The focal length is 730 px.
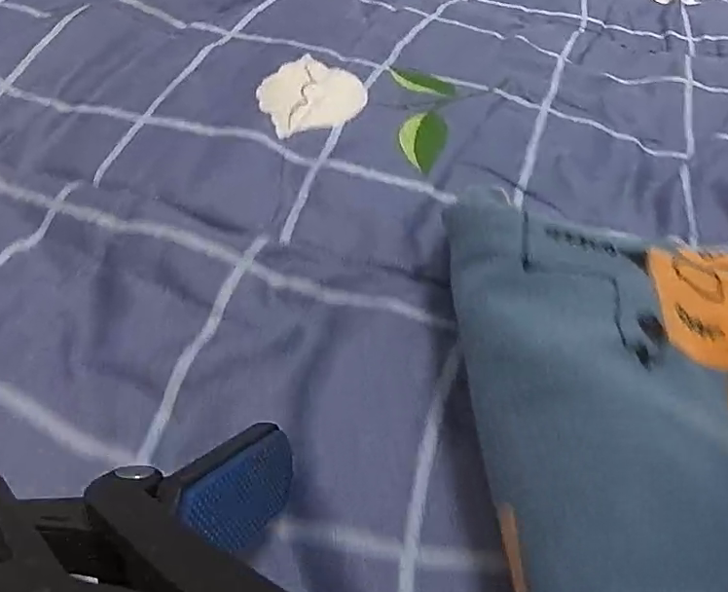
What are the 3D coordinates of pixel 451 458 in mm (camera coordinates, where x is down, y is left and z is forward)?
(37, -19, 162)

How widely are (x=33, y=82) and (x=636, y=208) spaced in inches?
9.12

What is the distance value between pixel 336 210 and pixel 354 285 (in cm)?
3.3

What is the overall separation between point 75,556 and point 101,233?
0.13 metres

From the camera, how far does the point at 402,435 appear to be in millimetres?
164

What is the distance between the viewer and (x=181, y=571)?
0.08 m

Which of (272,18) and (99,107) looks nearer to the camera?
(99,107)

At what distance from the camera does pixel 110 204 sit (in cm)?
21.4

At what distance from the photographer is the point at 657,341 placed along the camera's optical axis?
0.501 feet

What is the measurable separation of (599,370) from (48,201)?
16.9 centimetres

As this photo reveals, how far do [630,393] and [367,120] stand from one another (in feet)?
0.49

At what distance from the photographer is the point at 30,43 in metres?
0.27

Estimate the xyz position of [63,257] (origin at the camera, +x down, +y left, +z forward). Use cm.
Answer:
(-1.0, 8.8, 19.8)

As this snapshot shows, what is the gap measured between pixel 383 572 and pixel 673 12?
0.38 metres

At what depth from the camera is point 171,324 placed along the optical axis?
0.19 m

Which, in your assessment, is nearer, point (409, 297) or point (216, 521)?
point (216, 521)

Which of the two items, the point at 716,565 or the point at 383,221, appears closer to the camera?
the point at 716,565

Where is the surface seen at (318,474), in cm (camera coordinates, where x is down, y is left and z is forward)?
(3.9, 1.1, 15.7)

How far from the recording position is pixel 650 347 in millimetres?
151

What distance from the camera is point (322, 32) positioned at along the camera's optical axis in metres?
0.30

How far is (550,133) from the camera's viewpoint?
0.27m

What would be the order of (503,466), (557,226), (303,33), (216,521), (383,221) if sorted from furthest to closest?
(303,33)
(383,221)
(557,226)
(503,466)
(216,521)

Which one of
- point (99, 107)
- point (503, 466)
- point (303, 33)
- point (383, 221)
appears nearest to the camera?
point (503, 466)
